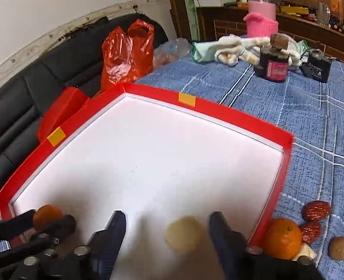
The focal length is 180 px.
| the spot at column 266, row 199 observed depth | 5.5 in |
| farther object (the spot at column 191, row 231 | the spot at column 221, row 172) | The spot at column 221, row 172 |
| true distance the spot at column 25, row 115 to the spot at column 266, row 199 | 42.3 in |
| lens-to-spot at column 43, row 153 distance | 8.2 in |
